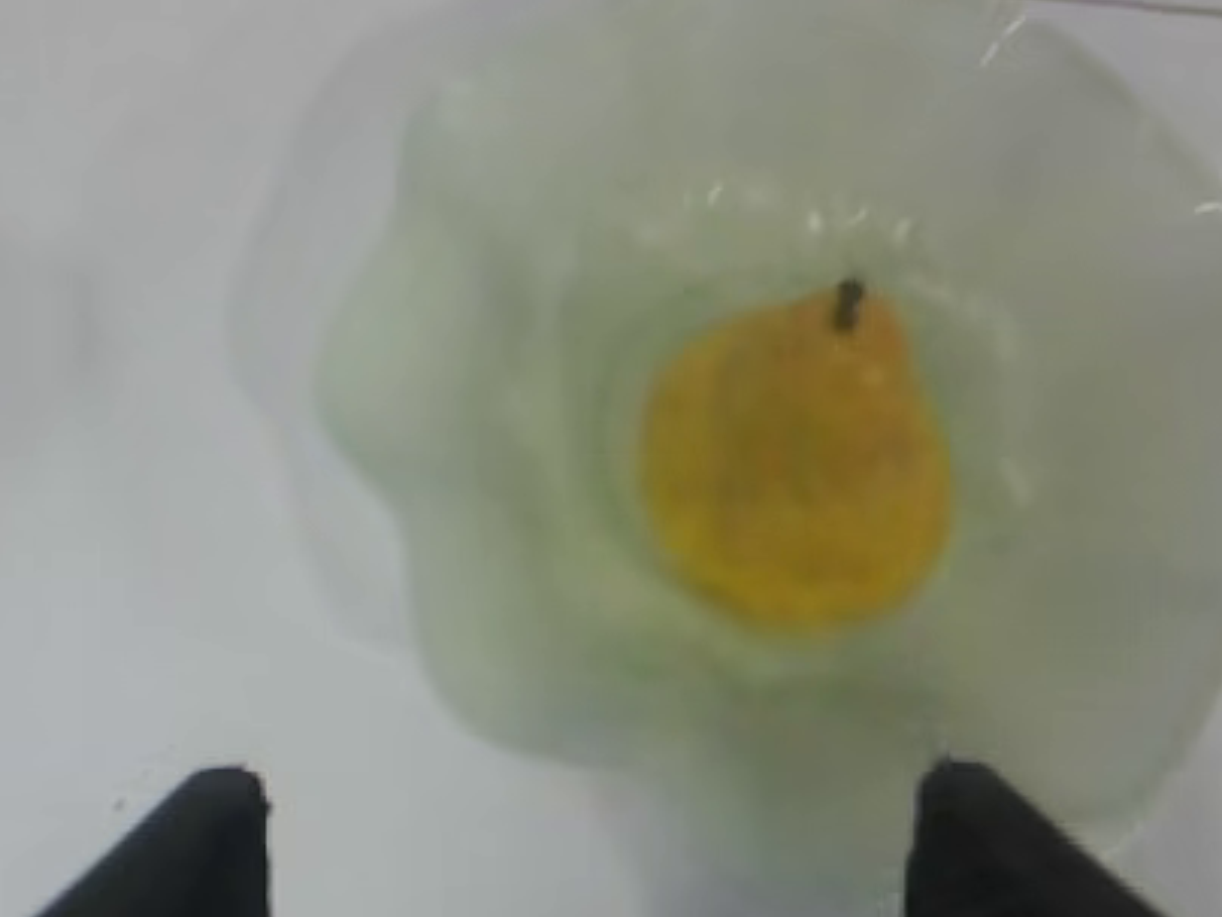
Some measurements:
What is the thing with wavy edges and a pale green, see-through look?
It looks like a translucent pale green bowl or dish with a scalloped rim.
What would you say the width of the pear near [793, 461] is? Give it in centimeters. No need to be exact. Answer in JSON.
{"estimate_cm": 6}
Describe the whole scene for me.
A yellow-orange pear with a short dark stem sits in a translucent, pale green dish with a wavy rim, on a whitish surface. Two dark gripper fingers reach in from the bottom edge, and the picture is rather blurry.
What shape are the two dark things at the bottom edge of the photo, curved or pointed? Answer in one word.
Pointed
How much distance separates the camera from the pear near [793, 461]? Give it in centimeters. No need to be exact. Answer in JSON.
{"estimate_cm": 30}
